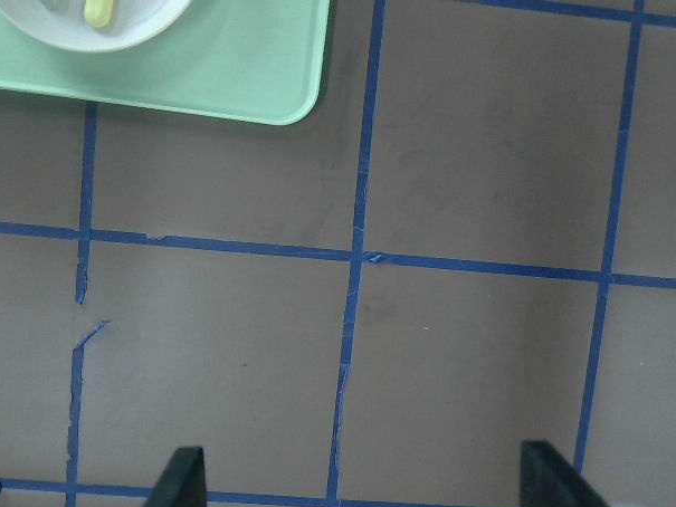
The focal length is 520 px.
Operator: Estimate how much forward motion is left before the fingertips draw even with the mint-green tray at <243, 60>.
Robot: approx. 311 mm
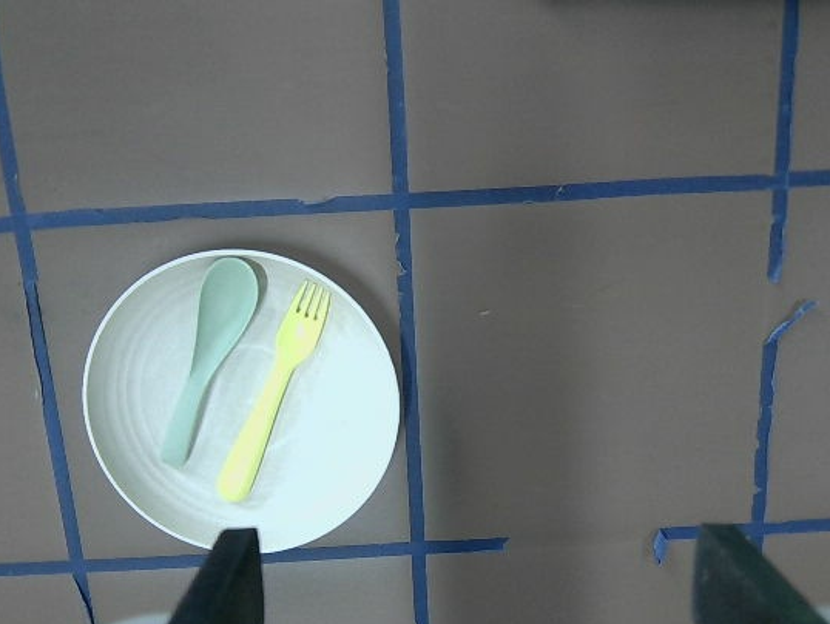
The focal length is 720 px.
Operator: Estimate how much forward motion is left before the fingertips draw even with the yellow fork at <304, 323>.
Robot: approx. 304 mm
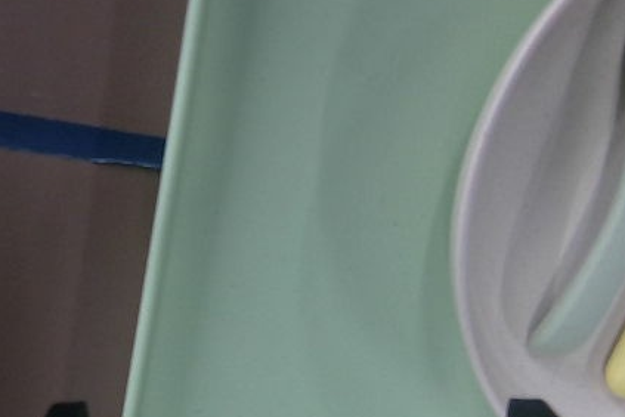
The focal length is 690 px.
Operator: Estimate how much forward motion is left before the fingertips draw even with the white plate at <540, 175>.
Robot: approx. 77 mm
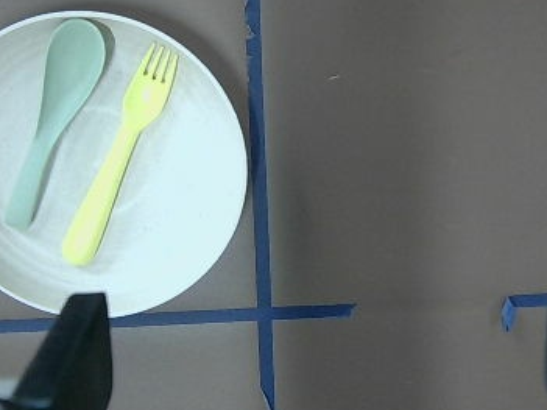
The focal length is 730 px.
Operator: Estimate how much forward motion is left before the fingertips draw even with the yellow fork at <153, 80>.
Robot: approx. 305 mm
